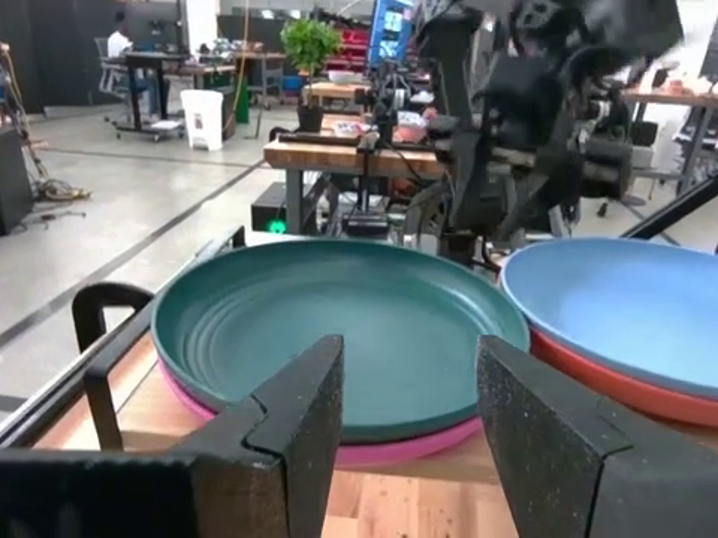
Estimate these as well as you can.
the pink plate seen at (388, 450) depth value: 18.7 centimetres
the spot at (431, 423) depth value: 18.9 centimetres
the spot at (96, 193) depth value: 365.0 centimetres
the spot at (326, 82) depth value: 208.9 centimetres
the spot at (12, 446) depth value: 38.8 centimetres
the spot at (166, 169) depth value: 431.4 centimetres
